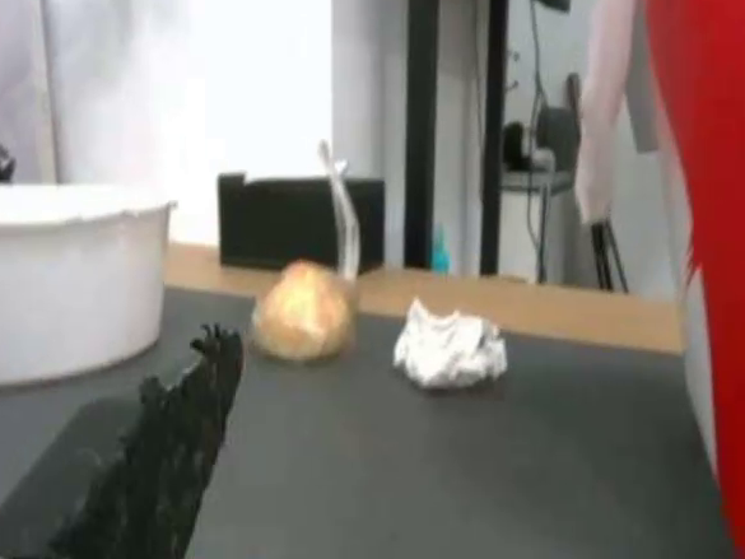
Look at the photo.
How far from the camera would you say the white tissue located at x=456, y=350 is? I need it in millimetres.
467 millimetres
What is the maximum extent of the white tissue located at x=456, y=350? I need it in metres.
0.087 metres
